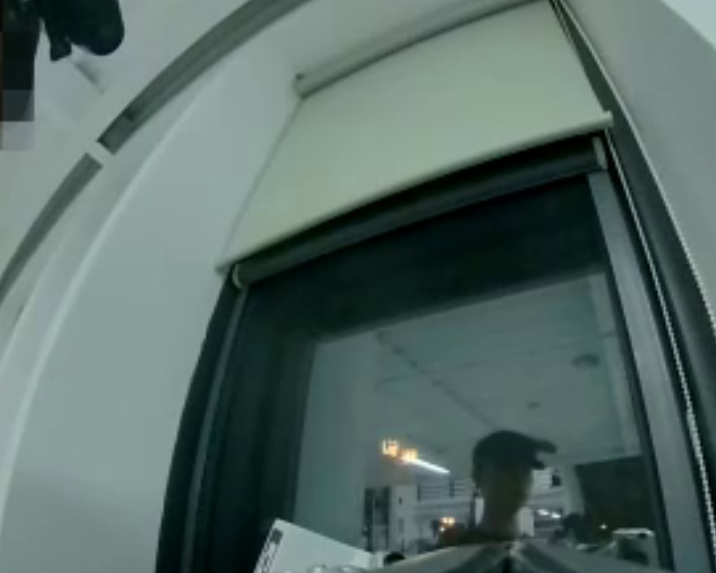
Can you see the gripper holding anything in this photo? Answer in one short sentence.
No, the gripper can't be seen holding anything.
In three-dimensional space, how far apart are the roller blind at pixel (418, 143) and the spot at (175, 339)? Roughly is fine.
58 cm.
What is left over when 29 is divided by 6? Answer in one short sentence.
The remainder is 5.
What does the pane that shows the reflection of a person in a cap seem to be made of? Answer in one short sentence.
It seems to be made of glass.
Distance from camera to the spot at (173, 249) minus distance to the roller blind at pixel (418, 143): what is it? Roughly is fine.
13 cm.
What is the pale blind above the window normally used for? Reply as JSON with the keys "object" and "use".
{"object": "pale blind", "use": "blocking light and giving privacy at a window"}
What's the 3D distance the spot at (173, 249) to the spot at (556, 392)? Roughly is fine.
76 cm.
